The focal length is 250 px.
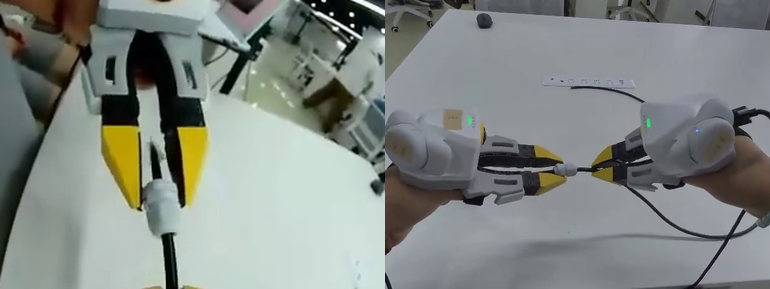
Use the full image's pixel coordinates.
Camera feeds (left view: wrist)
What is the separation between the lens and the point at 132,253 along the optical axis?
255 millimetres

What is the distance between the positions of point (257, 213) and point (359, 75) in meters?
3.608

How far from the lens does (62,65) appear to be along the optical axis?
3.032ft

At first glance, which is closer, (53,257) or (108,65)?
(108,65)

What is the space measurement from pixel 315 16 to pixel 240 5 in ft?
19.750

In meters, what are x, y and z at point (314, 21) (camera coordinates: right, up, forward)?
(3.019, 3.013, 5.086)

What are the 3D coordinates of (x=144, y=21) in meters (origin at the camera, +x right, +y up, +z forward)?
(-0.032, 0.090, 0.166)

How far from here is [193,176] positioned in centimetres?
16.1

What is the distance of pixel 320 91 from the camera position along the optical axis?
11.656 feet

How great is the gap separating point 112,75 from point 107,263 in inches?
7.56

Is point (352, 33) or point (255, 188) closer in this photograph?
point (255, 188)

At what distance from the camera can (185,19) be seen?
0.172m

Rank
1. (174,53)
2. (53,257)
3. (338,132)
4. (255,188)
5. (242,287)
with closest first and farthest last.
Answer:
(174,53), (53,257), (242,287), (255,188), (338,132)

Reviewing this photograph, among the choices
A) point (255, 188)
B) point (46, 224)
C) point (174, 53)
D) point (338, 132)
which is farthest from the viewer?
point (338, 132)

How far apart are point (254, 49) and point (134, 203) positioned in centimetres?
68.7

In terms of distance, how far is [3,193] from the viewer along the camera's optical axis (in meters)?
0.227

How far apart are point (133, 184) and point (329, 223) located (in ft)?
1.630

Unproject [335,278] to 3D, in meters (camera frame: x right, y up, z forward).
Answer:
(0.276, -0.238, 0.363)

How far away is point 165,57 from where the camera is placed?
0.186 m

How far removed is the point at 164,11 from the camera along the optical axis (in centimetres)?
16.0

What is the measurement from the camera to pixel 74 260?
21.8cm

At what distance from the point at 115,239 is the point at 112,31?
215 millimetres
